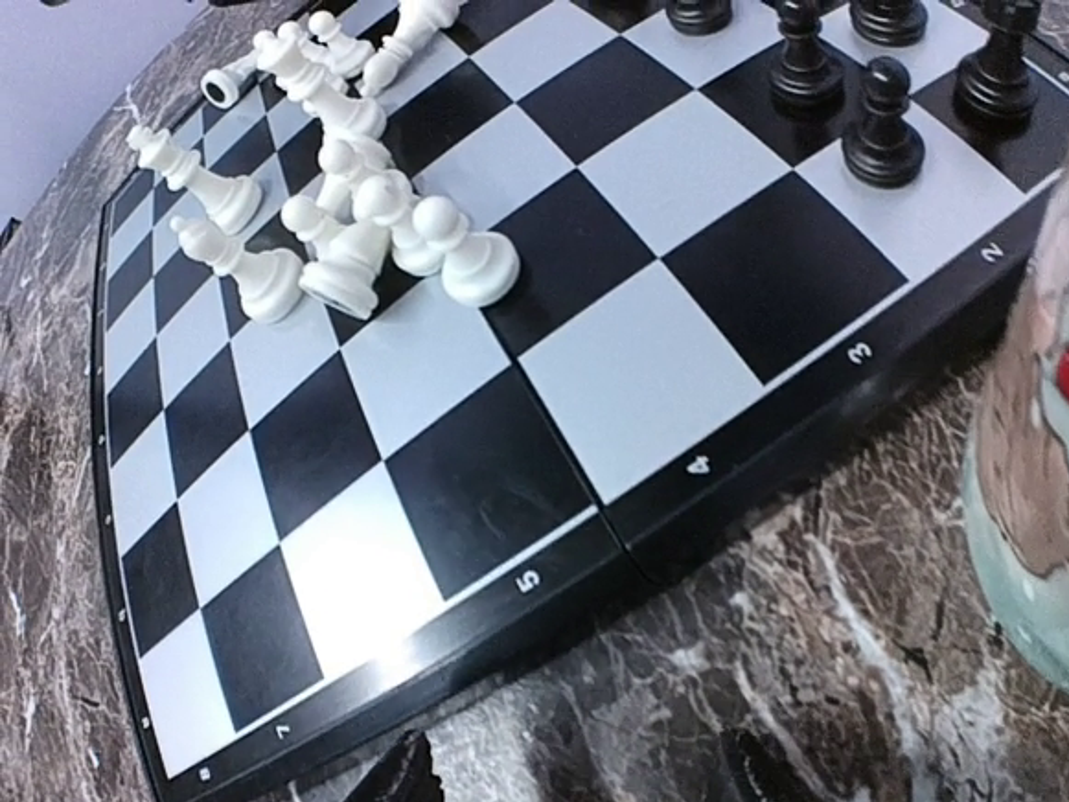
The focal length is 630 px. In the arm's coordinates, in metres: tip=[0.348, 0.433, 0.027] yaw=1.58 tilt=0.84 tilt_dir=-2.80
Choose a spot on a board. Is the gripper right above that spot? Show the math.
Board: pixel (354, 514)
Spot straight below the gripper: (597, 752)
Offset right in the picture ≈ -0.044 m
Offset up in the picture ≈ 0.043 m
Picture right, in the arm's axes = (cos(yaw), sin(yaw)) = (cos(1.58), sin(1.58)) = (-0.009, 1.000)
Picture up, in the arm's axes = (-sin(yaw), cos(yaw)) = (-1.000, -0.009)
Move = offset right * picture right + offset up * picture up = -0.044 * (-0.009, 1.000) + 0.043 * (-1.000, -0.009) = (-0.043, -0.044) m
New position = tip + move = (0.348, 0.433) + (-0.043, -0.044) = (0.305, 0.389) m
Length of the move = sqrt((-0.043)^2 + (-0.044)^2) = 0.062 m
Lined up (within 0.02 m)? 0.062 >= 0.02, so no
